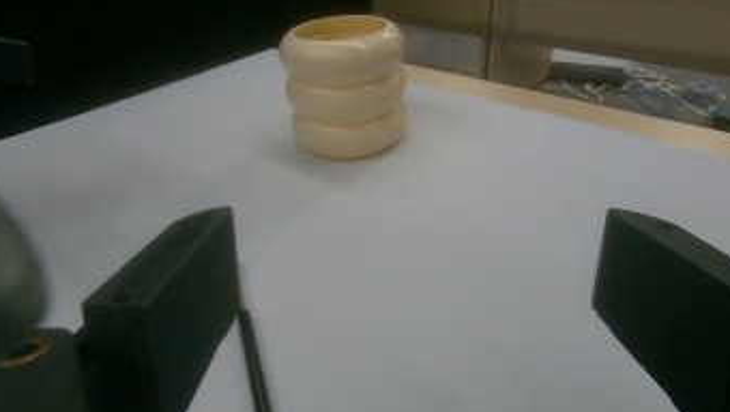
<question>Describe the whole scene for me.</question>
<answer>A gripper with two dark jaws is open above a white tabletop, with a thin dark stick-like object near the left jaw. Farther back stands a glossy cream container shaped like three stacked rings. Beyond the table edge there is a dark area on the left, and wooden furniture and some tangled white cords on the right.</answer>
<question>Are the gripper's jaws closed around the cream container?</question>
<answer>No, the jaws are open and the container stands on the table beyond them.</answer>
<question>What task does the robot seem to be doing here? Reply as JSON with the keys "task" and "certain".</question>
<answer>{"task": "possibly picking up the thin dark stick-like object or putting it in the cream ringed container", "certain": false}</answer>
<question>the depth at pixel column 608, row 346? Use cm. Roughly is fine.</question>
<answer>Looks like 23 cm.</answer>
